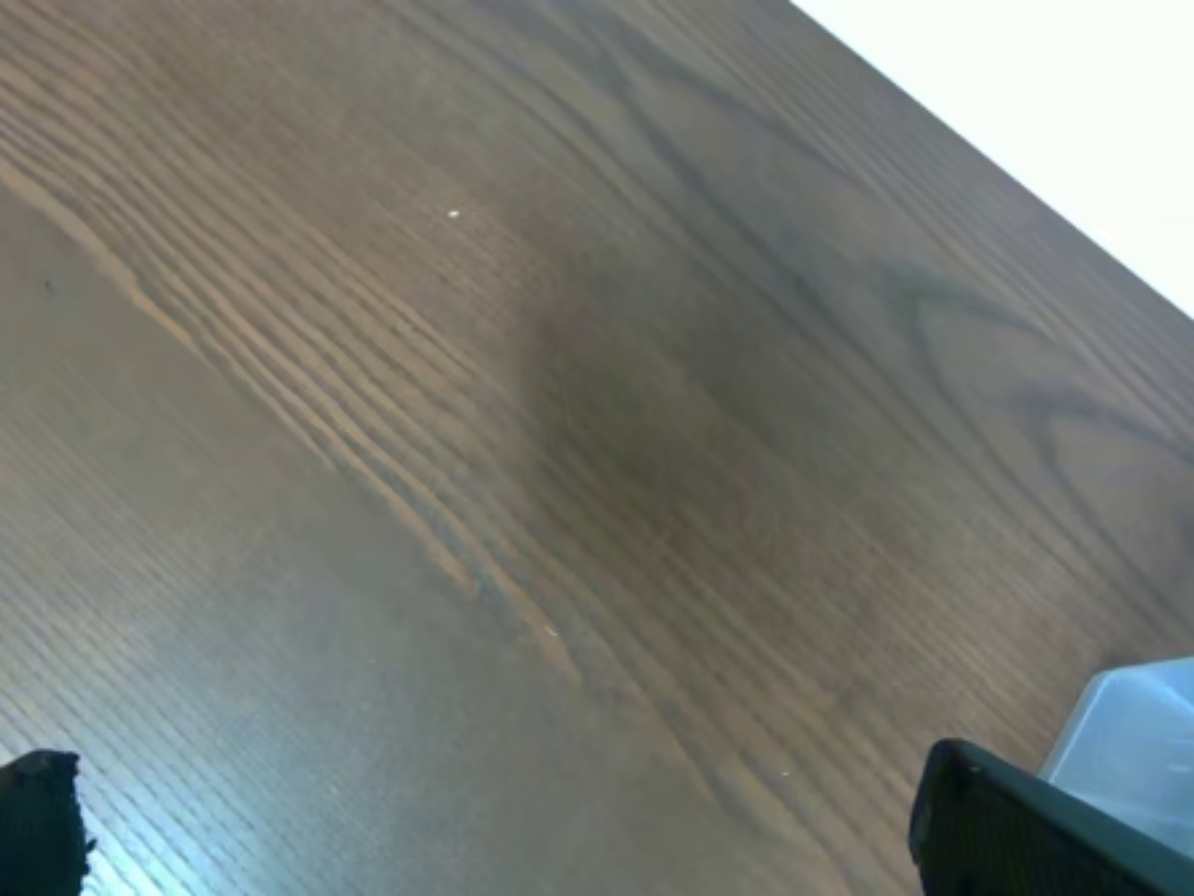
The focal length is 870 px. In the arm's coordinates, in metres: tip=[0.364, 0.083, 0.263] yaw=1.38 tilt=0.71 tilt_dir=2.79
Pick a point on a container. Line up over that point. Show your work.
Container: pixel (1192, 752)
Where the gripper would land: (384, 723)
Offset right in the image ≈ 0.366 m
Offset up in the image ≈ -0.013 m
Image right, in the arm's axes = (cos(yaw), sin(yaw)) = (cos(1.38), sin(1.38)) = (0.190, 0.982)
Image up, in the arm's axes = (-sin(yaw), cos(yaw)) = (-0.982, 0.190)
Move = offset right × image right + offset up × image up = 0.366 × (0.190, 0.982) + (-0.013) × (-0.982, 0.190) = (0.082, 0.357) m
New position = tip + move = (0.364, 0.083) + (0.082, 0.357) = (0.446, 0.440) m
Distance to move = √(0.082² + 0.357²) = 0.366 m
Lined up to begin with (within 0.02 m)? 0.366 ≥ 0.02, so no
